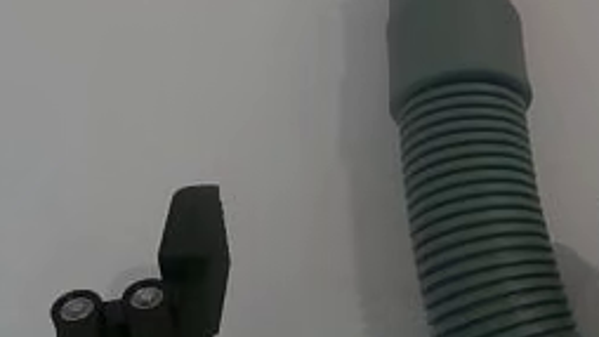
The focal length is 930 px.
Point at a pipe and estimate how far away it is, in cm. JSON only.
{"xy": [456, 161], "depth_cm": 14.0}
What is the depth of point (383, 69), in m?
0.173
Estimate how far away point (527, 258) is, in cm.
14.5
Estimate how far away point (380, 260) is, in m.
0.154
